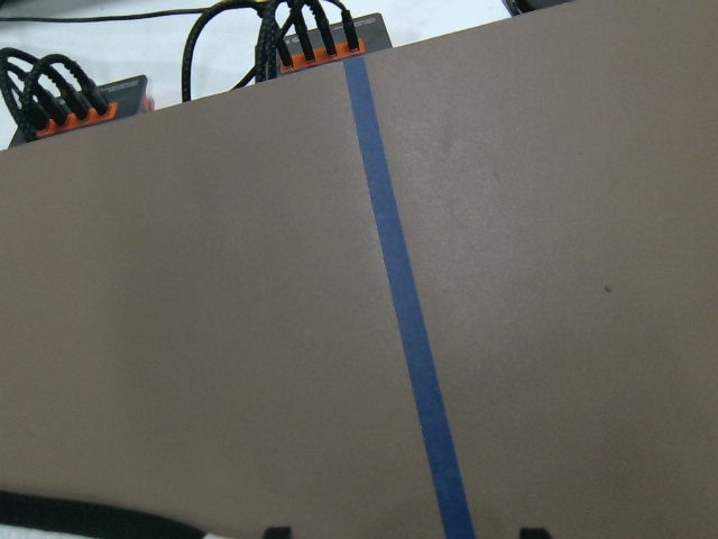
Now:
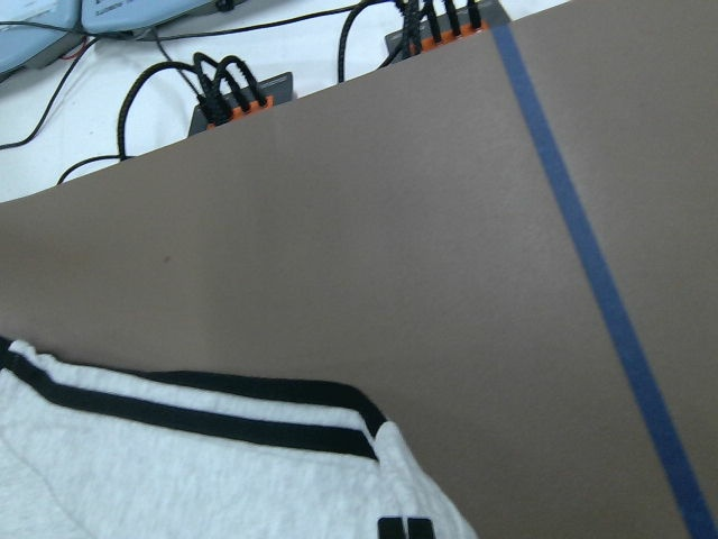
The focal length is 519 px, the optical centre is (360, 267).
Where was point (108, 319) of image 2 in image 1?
out of view
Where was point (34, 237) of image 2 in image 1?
out of view
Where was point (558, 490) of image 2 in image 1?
out of view
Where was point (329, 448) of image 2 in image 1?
out of view
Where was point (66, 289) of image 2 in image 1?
out of view
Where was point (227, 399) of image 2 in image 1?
out of view
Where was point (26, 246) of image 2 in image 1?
out of view
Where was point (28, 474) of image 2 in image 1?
out of view
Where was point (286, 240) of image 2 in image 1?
out of view
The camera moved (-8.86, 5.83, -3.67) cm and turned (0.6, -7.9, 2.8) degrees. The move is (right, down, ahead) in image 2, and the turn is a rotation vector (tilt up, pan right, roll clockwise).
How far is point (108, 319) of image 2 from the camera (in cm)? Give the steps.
Same point in image 1: out of view, so can't triangulate
Depth ~ 29.6 cm
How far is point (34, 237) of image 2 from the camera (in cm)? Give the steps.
Same point in image 1: out of view, so can't triangulate
Depth ~ 33.3 cm
